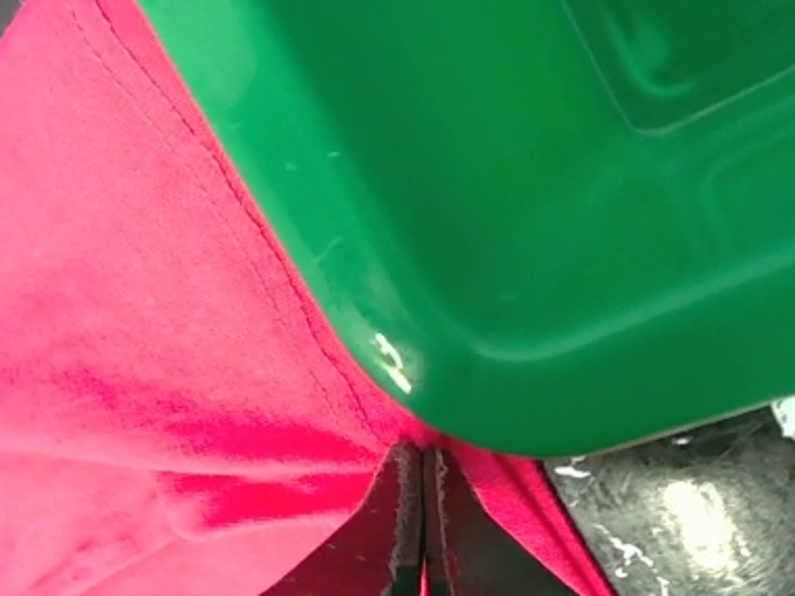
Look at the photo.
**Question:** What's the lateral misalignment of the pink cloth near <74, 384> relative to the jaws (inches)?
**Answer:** left: 2.9 inches

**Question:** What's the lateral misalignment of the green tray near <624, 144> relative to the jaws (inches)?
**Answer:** right: 1.1 inches

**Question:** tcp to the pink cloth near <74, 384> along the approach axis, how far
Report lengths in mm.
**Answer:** 27 millimeters

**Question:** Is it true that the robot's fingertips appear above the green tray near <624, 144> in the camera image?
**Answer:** no

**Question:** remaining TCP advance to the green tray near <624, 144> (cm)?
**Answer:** 1.2 centimeters

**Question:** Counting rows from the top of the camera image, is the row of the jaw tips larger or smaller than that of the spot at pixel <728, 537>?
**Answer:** smaller

